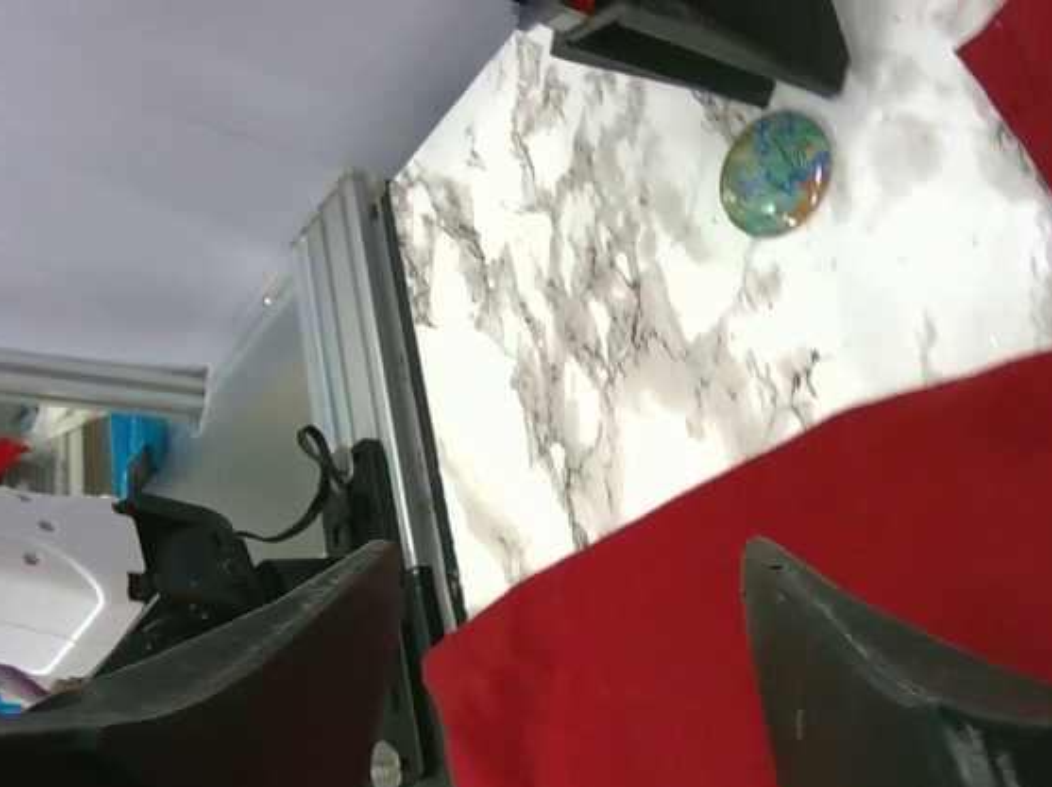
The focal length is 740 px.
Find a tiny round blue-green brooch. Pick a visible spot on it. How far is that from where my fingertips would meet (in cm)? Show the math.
Where the fingertips would meet: pixel (569, 555), depth ≈ 14.9 cm
Tiny round blue-green brooch: pixel (777, 165), depth ≈ 26.4 cm
Ahead = object depth − fingertip depth = 26.4 − 14.9 = 11.5 cm
Right of the fingertips ≈ 6.9 cm
Down from the fingertips ≈ -12.4 cm
Straight-line distance = √(ahead² + right² + down²) = √(11.5² + 6.9² + (-12.4)²) = 18.3 cm
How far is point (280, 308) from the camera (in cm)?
56.5
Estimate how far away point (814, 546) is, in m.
0.25
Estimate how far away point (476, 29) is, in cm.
41.9
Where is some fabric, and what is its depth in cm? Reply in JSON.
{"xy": [1007, 508], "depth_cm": 20.5}
